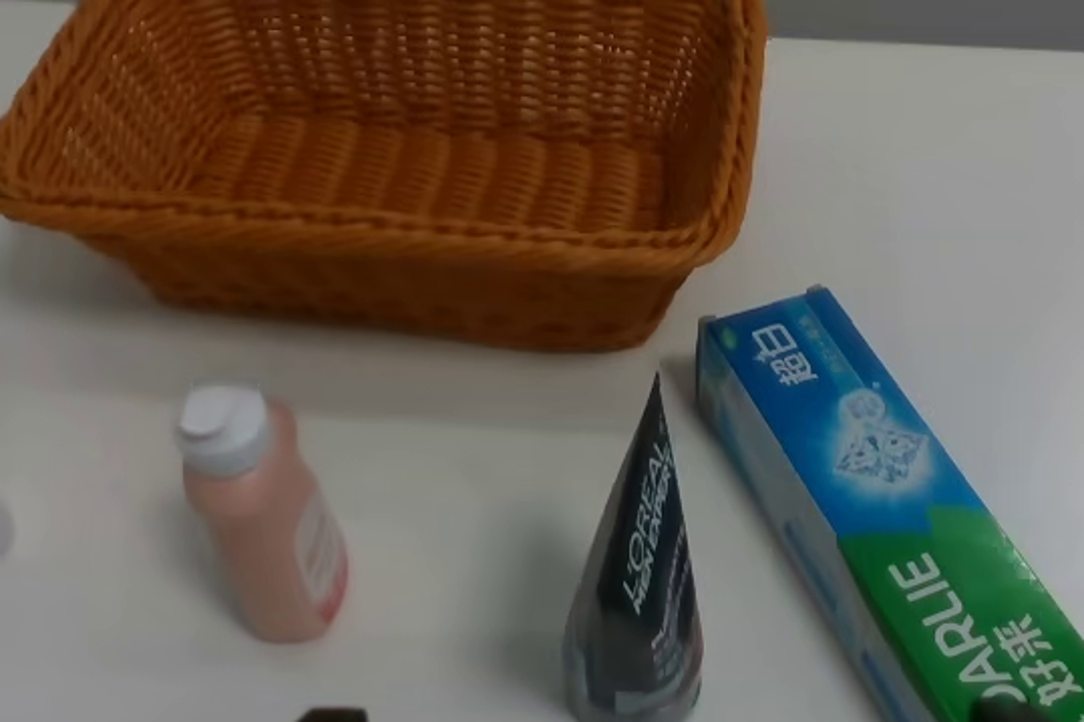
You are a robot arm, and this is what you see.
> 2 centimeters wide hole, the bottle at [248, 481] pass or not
nope
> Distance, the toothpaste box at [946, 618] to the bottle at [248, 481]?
approx. 22.8 centimeters
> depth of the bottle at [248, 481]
approx. 37.7 centimeters
